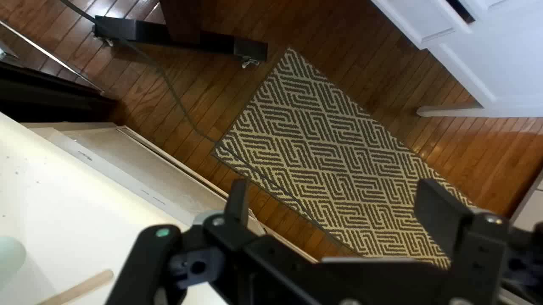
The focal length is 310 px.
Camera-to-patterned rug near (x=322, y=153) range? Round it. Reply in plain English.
The camera sees the patterned rug near (x=322, y=153) at a depth of 1.5m.
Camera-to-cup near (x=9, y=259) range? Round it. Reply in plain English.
The camera sees the cup near (x=9, y=259) at a depth of 0.4m.
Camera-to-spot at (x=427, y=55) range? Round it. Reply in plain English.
The camera sees the spot at (x=427, y=55) at a depth of 1.5m.
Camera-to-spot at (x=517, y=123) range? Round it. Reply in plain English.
The camera sees the spot at (x=517, y=123) at a depth of 1.7m.
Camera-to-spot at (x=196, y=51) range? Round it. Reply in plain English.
The camera sees the spot at (x=196, y=51) at a depth of 1.3m.
